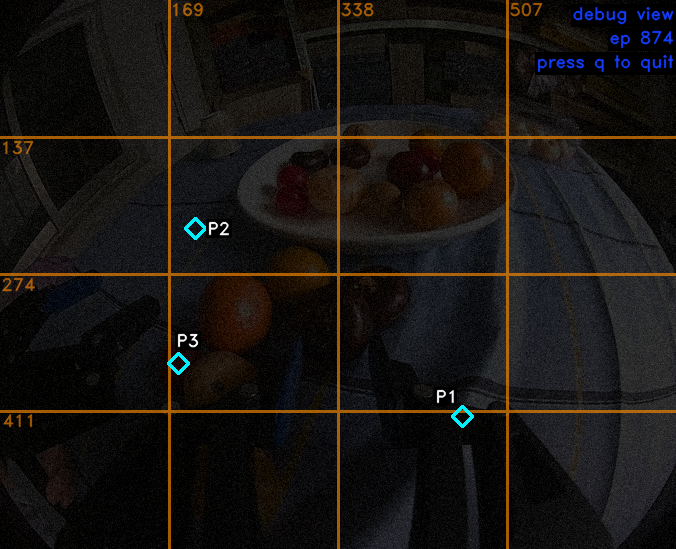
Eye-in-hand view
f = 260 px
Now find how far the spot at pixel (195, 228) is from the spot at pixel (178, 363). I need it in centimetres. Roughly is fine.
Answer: The spot at pixel (178, 363) and the spot at pixel (195, 228) sit about 18cm from each other.
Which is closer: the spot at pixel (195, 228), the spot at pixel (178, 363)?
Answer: Of the spot at pixel (195, 228) and the spot at pixel (178, 363), the lower depth value goes to the spot at pixel (178, 363).
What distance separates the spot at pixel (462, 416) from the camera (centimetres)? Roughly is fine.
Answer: The depth of the spot at pixel (462, 416) is 7cm.
